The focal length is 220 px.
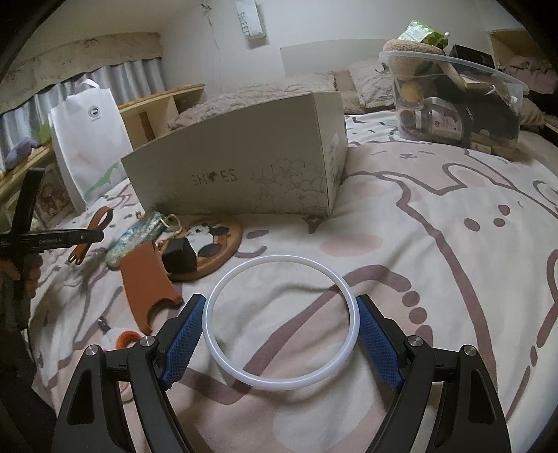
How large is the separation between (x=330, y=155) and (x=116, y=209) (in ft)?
1.605

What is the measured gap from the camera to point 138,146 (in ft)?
3.278

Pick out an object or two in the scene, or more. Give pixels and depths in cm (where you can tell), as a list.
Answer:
- box (244, 160): 19.2 cm
- white ring (281, 324)

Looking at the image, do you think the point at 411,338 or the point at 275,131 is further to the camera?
the point at 275,131

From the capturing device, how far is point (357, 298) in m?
0.109

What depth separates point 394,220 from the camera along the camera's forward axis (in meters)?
0.176

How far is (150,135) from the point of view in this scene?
105.9cm

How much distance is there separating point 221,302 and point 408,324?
0.124 meters

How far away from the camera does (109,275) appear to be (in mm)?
204

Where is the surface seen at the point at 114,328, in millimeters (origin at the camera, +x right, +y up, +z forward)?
(-140, -75, 129)

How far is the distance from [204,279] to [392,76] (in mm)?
574

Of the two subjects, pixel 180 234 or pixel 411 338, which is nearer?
pixel 411 338

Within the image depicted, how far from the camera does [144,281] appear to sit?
160mm

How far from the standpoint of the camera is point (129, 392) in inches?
3.33

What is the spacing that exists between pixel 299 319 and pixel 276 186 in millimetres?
126

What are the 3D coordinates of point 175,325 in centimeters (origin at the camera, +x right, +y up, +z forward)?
(-4.7, -3.8, 8.3)

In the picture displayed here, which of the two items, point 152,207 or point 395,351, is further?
point 152,207

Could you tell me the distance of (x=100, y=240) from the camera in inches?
8.98
